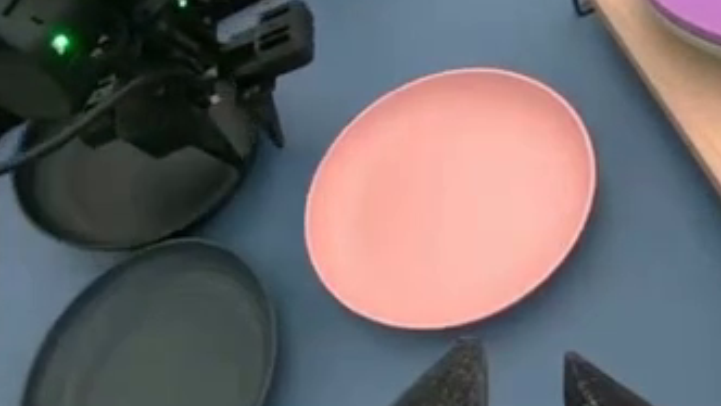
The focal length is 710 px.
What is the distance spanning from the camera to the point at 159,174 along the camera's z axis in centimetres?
59.5

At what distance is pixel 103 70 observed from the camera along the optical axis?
1.391ft

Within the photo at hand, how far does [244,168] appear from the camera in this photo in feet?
1.826

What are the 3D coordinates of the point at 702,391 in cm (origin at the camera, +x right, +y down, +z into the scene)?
(17.8, 9.9, 34.4)

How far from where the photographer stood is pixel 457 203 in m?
0.460

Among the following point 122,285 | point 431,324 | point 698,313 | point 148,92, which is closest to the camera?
point 698,313

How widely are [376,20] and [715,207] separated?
1.053 feet

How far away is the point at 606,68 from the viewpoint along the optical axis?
1.566 feet

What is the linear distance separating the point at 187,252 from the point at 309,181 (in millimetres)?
100

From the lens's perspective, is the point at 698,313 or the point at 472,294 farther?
the point at 472,294

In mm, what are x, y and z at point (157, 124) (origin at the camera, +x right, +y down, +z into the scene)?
(-129, -50, 475)

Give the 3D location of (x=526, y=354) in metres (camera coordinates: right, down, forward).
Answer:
(0.096, 0.087, 0.393)

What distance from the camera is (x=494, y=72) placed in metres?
0.480

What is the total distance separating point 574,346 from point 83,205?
0.422 m

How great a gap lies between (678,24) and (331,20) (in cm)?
32.0

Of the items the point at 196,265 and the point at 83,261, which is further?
the point at 83,261

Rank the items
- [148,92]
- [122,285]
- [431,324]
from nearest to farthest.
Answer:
[431,324], [148,92], [122,285]

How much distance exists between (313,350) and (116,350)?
0.153 metres

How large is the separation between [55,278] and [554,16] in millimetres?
437

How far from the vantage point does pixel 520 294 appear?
39.7 cm

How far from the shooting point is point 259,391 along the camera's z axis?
0.444 metres

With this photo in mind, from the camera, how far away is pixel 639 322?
376 mm

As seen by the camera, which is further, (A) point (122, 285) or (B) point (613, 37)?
(A) point (122, 285)
